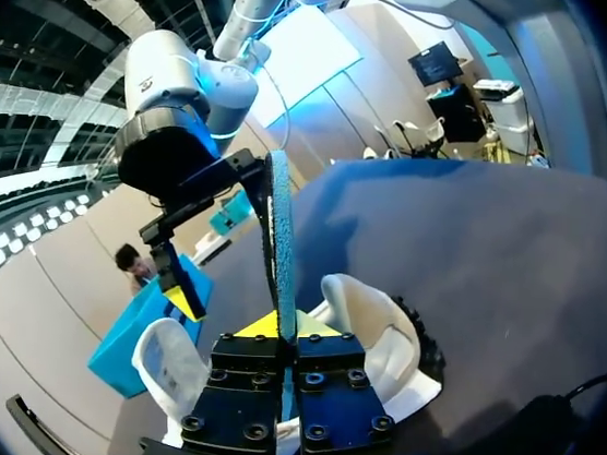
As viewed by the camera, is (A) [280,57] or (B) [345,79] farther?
(B) [345,79]

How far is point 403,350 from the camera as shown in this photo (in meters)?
0.112

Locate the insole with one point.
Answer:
(281,229)

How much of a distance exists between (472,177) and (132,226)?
8.901 ft

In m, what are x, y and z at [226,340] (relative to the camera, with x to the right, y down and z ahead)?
(-0.030, 0.046, 0.081)

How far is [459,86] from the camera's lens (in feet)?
5.052

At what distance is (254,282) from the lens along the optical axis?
50.5 centimetres

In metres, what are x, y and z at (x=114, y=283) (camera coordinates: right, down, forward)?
(-1.856, 0.567, 1.667)

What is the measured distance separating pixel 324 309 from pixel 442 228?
21.0 cm

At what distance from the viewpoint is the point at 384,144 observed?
2053 millimetres

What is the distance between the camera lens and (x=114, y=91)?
3113 millimetres

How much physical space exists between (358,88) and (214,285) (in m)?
1.763

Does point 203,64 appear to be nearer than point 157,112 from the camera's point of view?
No

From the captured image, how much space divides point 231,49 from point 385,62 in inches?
82.56

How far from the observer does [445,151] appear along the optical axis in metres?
1.999

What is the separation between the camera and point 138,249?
2002 mm

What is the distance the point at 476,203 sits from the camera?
25.0 centimetres
